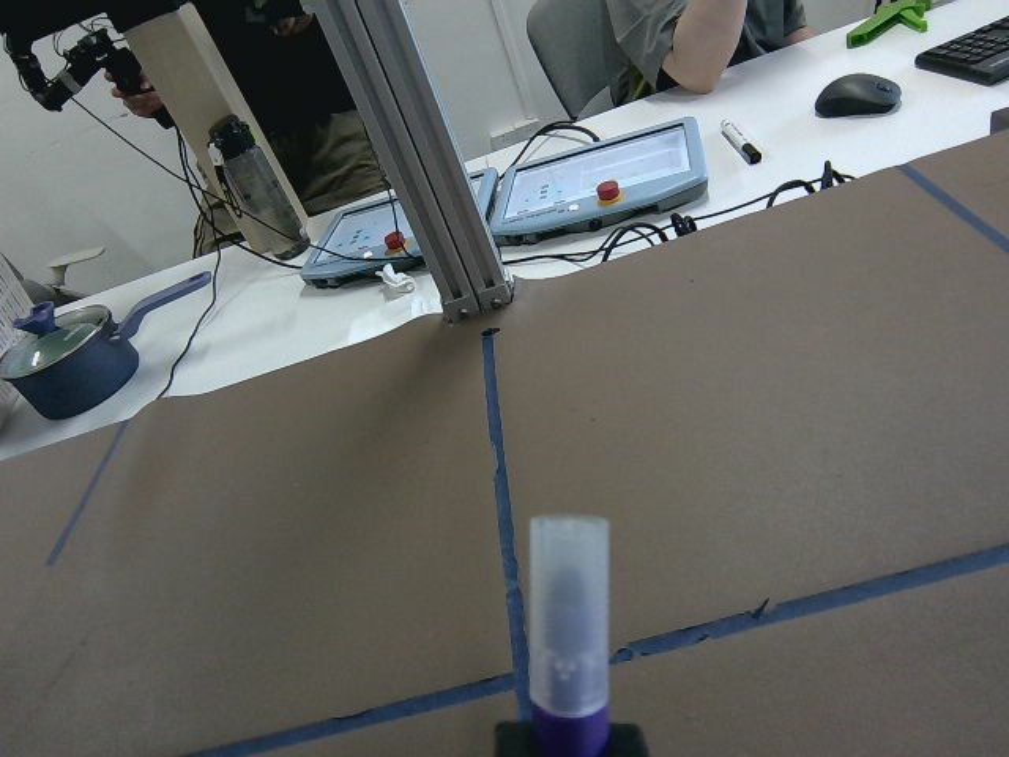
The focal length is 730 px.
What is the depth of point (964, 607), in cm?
34.8
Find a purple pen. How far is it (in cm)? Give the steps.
Pixel: (568, 631)
Edge pixels: (528, 636), (609, 636)
Apparent size = 609 - 528 = 81 px
True size ≈ 1.5 cm
Depth = focal length * true size / apparent size = 730 * 1.5 / 81 = 13.5 cm
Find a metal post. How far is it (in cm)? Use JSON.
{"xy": [412, 158], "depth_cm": 59.8}
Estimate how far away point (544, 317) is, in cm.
66.1
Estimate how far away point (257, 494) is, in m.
0.596
